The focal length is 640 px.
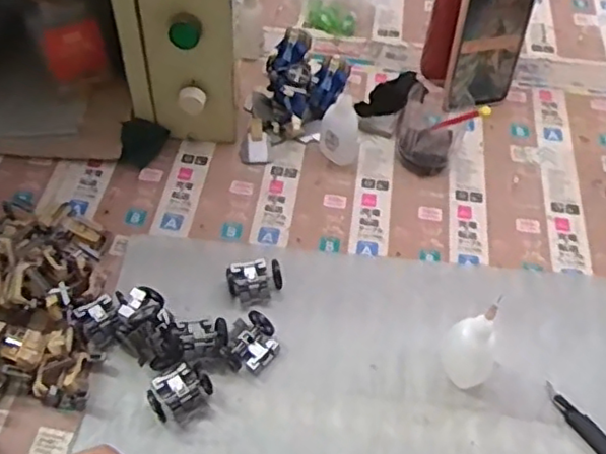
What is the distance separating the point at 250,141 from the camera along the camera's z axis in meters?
0.686

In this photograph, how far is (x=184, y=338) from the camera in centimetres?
52.5

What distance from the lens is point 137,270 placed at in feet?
1.926

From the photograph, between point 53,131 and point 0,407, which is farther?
point 53,131

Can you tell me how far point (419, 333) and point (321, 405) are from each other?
0.362 feet

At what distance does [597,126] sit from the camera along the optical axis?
722 mm

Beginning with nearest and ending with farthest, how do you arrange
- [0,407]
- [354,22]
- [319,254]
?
[0,407] < [319,254] < [354,22]

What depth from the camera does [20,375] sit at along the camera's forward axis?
1.660 ft

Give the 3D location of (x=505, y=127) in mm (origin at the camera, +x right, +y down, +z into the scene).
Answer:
(223, -111, 720)

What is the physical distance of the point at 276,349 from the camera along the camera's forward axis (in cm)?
54.0

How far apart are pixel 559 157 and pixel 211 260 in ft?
1.267

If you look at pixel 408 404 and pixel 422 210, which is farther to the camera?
pixel 422 210

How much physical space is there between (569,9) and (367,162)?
1.276 feet

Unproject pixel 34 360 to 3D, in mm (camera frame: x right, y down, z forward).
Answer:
(-212, 105, 500)

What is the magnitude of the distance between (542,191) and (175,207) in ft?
1.223

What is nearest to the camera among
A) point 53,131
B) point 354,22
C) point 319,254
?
point 319,254

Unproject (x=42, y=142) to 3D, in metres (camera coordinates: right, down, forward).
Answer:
(-0.273, -0.089, 0.665)

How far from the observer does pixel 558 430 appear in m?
0.514

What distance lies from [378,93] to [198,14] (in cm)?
21.9

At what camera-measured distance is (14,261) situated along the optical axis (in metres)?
0.531

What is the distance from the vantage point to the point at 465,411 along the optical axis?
52.2 cm

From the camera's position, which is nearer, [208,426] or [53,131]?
[208,426]

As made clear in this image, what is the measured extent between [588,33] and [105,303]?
2.196 ft
